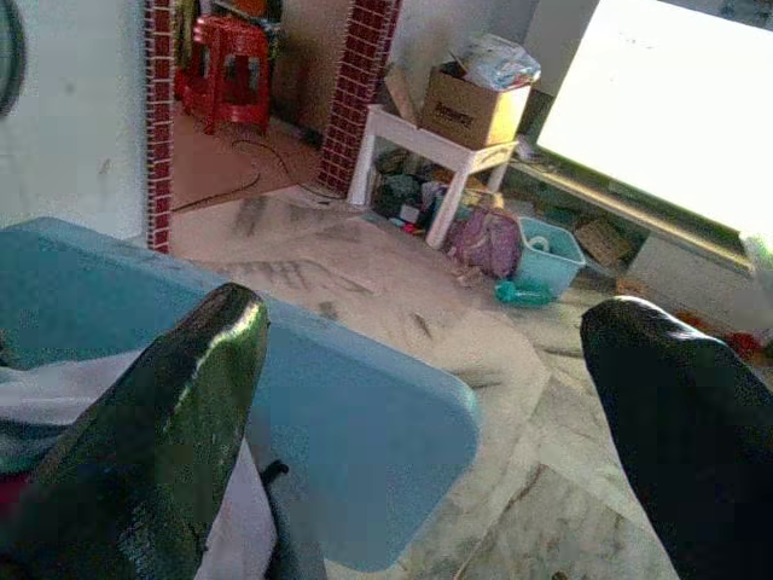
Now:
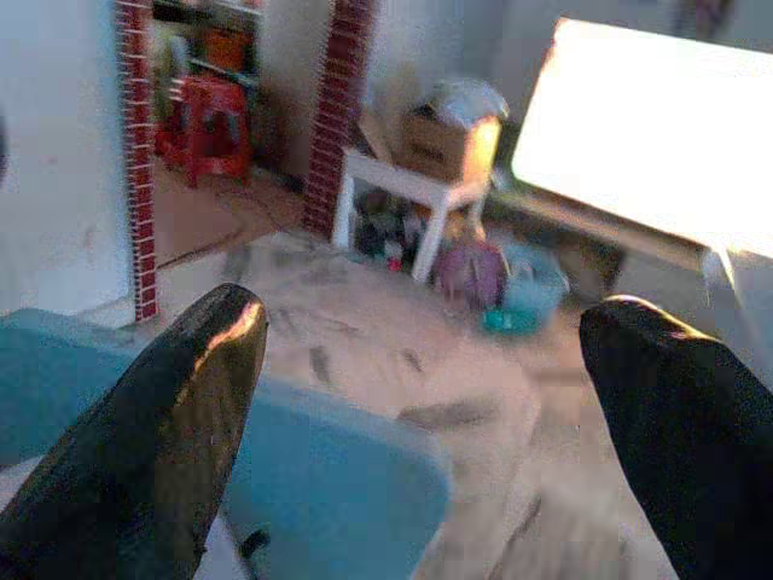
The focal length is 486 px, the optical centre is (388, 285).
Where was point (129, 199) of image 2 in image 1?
[147, 136]
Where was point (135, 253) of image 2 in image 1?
[151, 192]
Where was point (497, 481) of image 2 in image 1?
[498, 448]
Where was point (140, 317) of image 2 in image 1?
hidden
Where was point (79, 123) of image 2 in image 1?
[99, 50]
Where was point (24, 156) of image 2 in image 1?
[42, 79]
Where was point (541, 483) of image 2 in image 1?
[542, 454]
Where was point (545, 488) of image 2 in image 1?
[545, 459]
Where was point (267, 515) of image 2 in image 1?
[285, 447]
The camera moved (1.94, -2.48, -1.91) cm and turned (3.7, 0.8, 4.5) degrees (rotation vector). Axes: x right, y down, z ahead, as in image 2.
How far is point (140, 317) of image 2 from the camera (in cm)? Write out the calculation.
In image 1: hidden, so can't triangulate
Depth ≈ 132.1 cm
